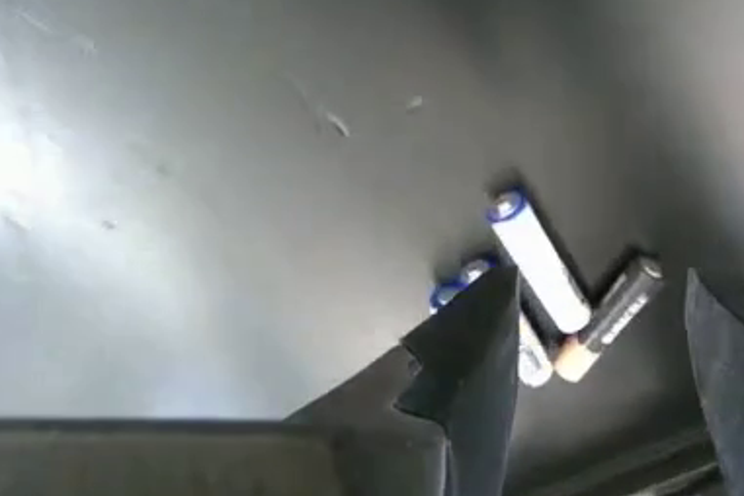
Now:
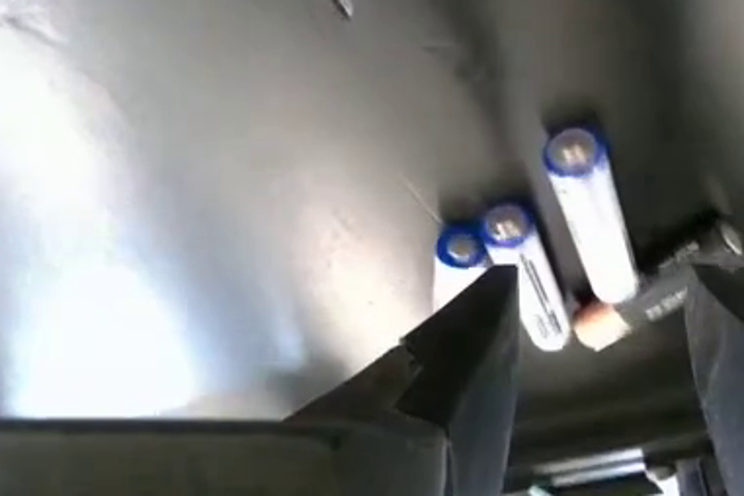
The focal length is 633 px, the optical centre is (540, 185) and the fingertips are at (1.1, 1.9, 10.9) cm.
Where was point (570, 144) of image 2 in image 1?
[502, 202]
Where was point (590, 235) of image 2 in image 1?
[538, 276]
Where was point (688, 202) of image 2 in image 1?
[617, 244]
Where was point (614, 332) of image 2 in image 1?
[586, 362]
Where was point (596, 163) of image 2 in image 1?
[525, 212]
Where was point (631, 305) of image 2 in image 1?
[592, 337]
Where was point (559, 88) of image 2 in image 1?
[492, 164]
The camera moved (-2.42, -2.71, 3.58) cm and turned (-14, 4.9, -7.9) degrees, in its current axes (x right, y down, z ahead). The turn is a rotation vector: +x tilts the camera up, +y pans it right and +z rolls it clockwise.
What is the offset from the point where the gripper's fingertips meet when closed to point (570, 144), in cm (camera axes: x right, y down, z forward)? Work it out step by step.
Same point in image 1: (502, 202)
Lens distortion: small
With the camera's turn undone = (502, 202) rotated by (14, -4.9, 7.9) degrees = (454, 35)
Disparity in x = 454 − 570 = -116 px
Pixels from centre = 454 − 540 = -86 px
Depth = (focal length × move right − pixels from centre × move ahead) / disparity = (633 × (-2.42) − (-86) × 3.58) / (-116) = (-1531.86 − (-307.88)) / (-116) = -1223.98 / (-116) = 10.6 cm
Right of the camera = (x − centre x) × depth / focal length = (570 − 540) × 10.6 / 633 = 0.5 cm
Down from the camera = (y − centre y) × depth / focal length = (144 − 185) × 10.6 / 633 = -0.7 cm
From the fingertips = (right, down, depth) − fingertips = (0.5, -0.7, 10.6) − (1.1, 1.9, 10.9) = (-0.6, -2.6, -0.3) cm
Would the fingertips close on that exact spot? no
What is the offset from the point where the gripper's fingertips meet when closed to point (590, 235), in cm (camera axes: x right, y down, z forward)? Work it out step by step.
Same point in image 1: (538, 276)
Lens distortion: small
With the camera's turn undone = (538, 276) rotated by (14, -4.9, 7.9) degrees = (482, 116)
Disparity in y = 116 − 235 = -119 px
Pixels from centre = 116 − 185 = -69 px
Depth = (focal length × move down − pixels from centre × move ahead) / disparity = (633 × (-2.71) − (-69) × 3.58) / (-119) = (-1715.43 − (-247.02)) / (-119) = -1468.41 / (-119) = 12.3 cm
Right of the camera = (x − centre x) × depth / focal length = (590 − 540) × 12.3 / 633 = 1.0 cm
Down from the camera = (y − centre y) × depth / focal length = (235 − 185) × 12.3 / 633 = 1.0 cm
From the fingertips = (right, down, depth) − fingertips = (1.0, 1.0, 12.3) − (1.1, 1.9, 10.9) = (-0.1, -0.9, 1.4) cm
Would the fingertips close on that exact spot? no
